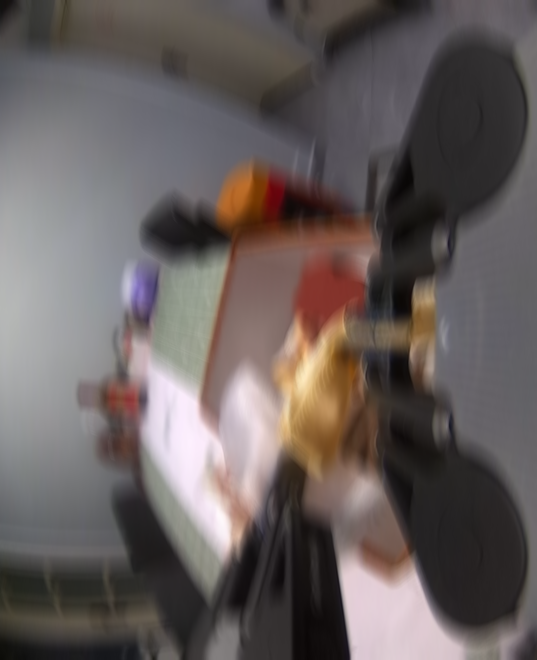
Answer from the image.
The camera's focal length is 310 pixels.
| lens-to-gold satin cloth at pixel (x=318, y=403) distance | 14.9 centimetres. |
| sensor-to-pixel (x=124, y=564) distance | 106.8 centimetres. |
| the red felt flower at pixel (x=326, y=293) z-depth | 34.2 centimetres. |
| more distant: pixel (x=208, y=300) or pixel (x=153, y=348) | Pixel (x=153, y=348). |
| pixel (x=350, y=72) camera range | 145.2 centimetres. |
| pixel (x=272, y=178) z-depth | 102.2 centimetres. |
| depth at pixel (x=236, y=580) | 13.0 centimetres. |
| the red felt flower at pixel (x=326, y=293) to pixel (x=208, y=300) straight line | 38.5 centimetres. |
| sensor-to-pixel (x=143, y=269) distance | 108.6 centimetres. |
